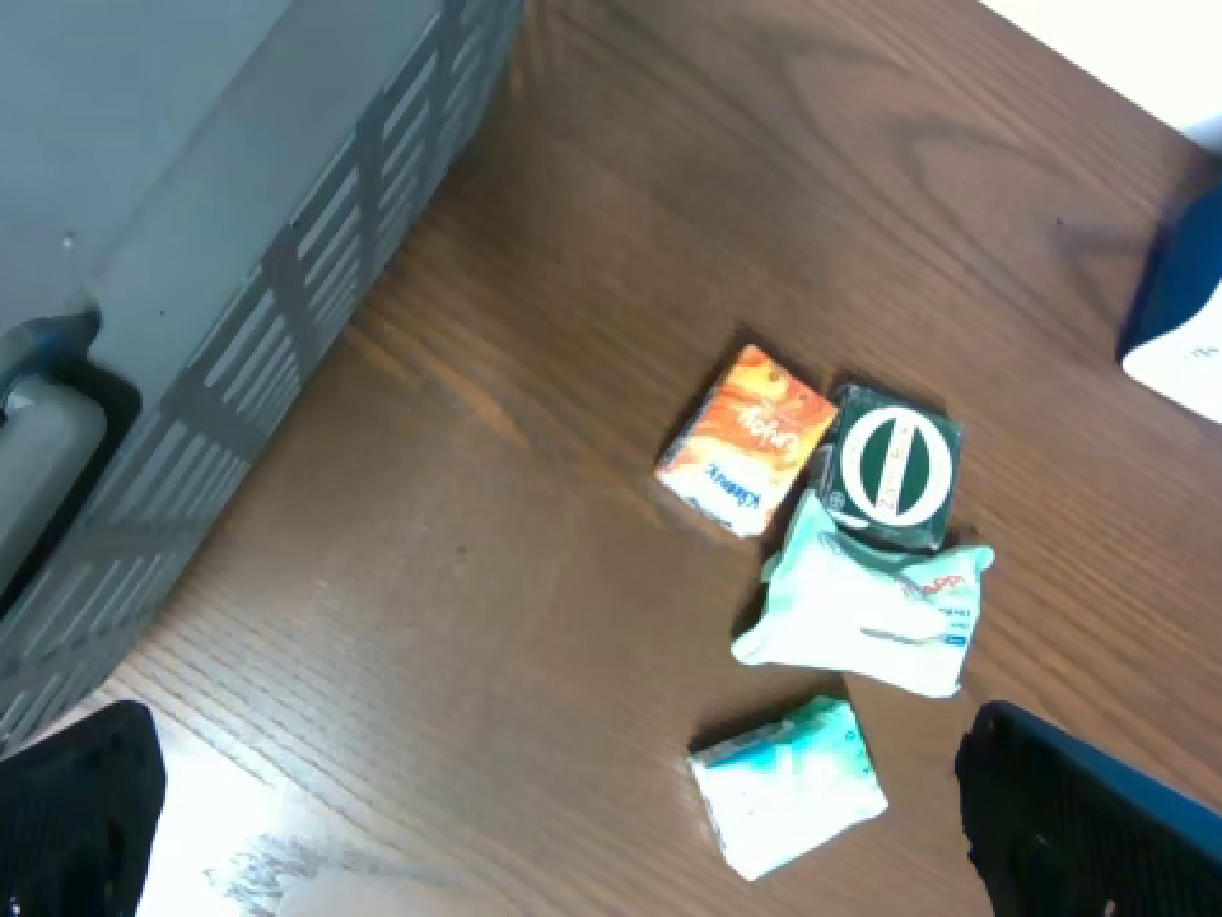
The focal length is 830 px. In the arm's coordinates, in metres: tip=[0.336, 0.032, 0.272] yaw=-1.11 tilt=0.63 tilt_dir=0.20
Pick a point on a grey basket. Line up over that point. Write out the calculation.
Grey basket: at (245, 250)
Spot straight below the gripper: (430, 629)
Gap right in the picture ≈ -0.040 m
Gap up in the picture ≈ 0.062 m
Picture right, in the arm's axes = (cos(yaw), sin(yaw)) = (cos(-1.11), sin(-1.11)) = (0.445, -0.896)
Picture up, in the arm's axes = (-sin(yaw), cos(yaw)) = (0.896, 0.445)
Move = gap right × picture right + gap up × picture up = -0.040 × (0.445, -0.896) + 0.062 × (0.896, 0.445) = (0.038, 0.063) m
Target = tip + move = (0.336, 0.032) + (0.038, 0.063) = (0.374, 0.095) m
Length of the move = √(0.038² + 0.063²) = 0.074 m
Lined up to begin with (within 0.02 m)? 0.074 ≥ 0.02, so no
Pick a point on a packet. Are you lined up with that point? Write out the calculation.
Packet: at (871, 610)
Spot straight below the gripper: (430, 629)
Gap right in the picture ≈ 0.190 m
Gap up in the picture ≈ 0.012 m
Picture right, in the arm's axes = (cos(yaw), sin(yaw)) = (cos(-1.11), sin(-1.11)) = (0.445, -0.896)
Picture up, in the arm's axes = (-sin(yaw), cos(yaw)) = (0.896, 0.445)
Move = gap right × picture right + gap up × picture up = 0.190 × (0.445, -0.896) + 0.012 × (0.896, 0.445) = (0.095, -0.165) m
Target = tip + move = (0.336, 0.032) + (0.095, -0.165) = (0.431, -0.133) m
Length of the move = √(0.095² + (-0.165)²) = 0.190 m
Lined up (within 0.02 m)? 0.190 ≥ 0.02, so no
